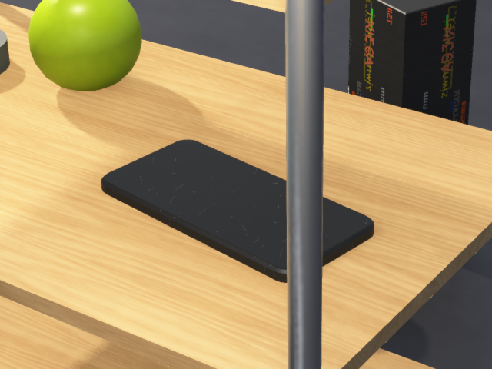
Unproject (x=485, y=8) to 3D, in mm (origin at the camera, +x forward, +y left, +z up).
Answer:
(1553, -281, 206)

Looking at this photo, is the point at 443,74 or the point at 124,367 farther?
the point at 443,74

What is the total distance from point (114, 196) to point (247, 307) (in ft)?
0.438

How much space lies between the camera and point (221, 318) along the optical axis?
25.46 inches

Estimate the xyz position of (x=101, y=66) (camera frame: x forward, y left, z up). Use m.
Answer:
(0.849, 0.093, 0.076)

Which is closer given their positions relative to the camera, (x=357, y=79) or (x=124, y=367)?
(x=124, y=367)

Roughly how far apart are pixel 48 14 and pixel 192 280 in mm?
253

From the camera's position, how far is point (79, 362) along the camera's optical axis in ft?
3.091

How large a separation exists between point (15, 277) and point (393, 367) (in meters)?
0.342

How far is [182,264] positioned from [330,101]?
21.4 centimetres

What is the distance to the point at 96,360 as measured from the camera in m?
0.944

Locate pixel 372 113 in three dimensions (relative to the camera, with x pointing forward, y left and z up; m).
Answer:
(0.845, -0.081, 0.045)

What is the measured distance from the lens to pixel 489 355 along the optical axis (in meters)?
0.957

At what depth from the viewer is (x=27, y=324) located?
986 mm

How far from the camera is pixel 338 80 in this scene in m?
1.384

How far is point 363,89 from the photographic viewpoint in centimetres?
107.9

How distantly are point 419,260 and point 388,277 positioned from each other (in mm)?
23

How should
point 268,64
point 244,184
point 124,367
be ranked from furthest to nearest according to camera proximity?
point 268,64 → point 124,367 → point 244,184

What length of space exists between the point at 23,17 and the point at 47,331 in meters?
0.238

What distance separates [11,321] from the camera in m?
0.989

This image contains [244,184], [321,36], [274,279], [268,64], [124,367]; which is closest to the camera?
[321,36]

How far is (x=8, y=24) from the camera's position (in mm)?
991
